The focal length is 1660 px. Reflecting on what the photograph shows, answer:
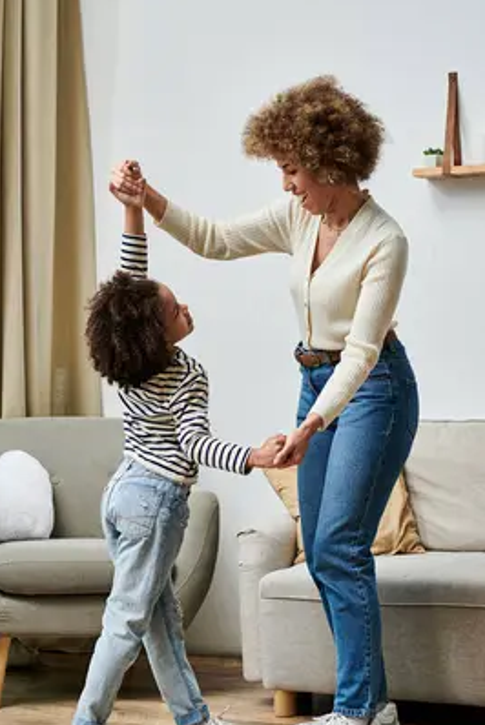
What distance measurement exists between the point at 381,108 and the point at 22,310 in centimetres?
121

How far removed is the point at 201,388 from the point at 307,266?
14.9 inches

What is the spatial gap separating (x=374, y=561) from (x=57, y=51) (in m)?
2.11

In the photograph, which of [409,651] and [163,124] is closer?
[409,651]

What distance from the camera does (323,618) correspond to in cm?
390

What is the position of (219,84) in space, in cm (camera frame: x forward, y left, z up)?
(505, 7, 84)

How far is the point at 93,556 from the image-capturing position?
4.17 meters

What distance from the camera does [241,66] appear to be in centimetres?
501

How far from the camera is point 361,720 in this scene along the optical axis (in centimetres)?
348

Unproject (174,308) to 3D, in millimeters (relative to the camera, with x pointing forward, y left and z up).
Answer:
(3325, 137, 108)

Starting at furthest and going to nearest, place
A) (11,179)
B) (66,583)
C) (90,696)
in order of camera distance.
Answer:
(11,179) → (66,583) → (90,696)

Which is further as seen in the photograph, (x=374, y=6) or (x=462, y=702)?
(x=374, y=6)

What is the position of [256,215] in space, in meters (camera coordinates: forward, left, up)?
(3.68, -0.03, 0.32)

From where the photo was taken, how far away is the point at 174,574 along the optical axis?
4.32 metres

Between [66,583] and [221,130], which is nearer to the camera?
[66,583]

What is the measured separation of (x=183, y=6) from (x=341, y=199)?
181 centimetres

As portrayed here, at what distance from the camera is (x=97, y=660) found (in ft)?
11.2

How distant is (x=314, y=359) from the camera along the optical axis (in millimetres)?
3520

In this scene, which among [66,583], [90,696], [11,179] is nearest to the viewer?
[90,696]

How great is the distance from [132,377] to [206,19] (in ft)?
6.76

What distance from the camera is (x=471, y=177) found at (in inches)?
182

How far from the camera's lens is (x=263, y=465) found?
3204 mm

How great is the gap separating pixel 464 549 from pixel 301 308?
1.08 meters
